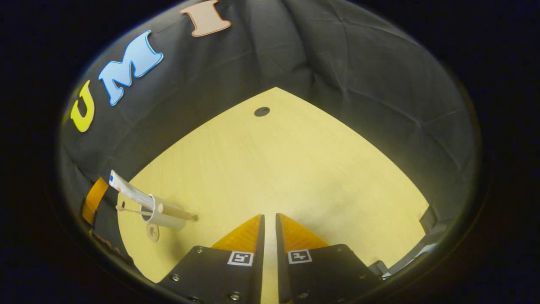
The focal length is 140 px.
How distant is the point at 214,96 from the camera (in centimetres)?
54.7

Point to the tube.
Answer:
(129, 190)

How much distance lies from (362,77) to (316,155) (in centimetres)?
37.9

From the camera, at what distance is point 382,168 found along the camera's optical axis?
0.242 m

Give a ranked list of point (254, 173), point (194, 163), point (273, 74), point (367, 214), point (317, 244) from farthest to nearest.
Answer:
1. point (273, 74)
2. point (194, 163)
3. point (254, 173)
4. point (367, 214)
5. point (317, 244)

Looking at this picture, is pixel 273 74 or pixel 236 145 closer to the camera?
pixel 236 145

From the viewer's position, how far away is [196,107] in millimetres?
534

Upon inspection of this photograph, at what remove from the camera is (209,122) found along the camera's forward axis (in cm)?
55.5

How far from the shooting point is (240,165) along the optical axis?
0.351 metres

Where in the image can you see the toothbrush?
[122,209]

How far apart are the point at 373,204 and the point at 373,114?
0.389 metres

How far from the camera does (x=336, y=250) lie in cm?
6.4

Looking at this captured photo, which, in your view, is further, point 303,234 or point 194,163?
point 194,163

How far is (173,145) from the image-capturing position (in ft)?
1.763

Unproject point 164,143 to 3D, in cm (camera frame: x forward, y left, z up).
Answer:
(55.2, 50.7, 6.3)

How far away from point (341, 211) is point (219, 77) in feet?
2.137

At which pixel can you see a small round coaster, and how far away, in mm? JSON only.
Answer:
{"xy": [153, 232], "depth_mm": 265}

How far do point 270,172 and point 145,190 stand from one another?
0.544 meters

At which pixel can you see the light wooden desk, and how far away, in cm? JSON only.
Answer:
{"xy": [284, 170], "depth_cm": 31.0}

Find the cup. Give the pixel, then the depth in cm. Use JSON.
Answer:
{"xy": [163, 216], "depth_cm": 22.1}

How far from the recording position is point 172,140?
567 millimetres

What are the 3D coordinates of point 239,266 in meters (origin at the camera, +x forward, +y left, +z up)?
(0.053, 0.016, -0.072)
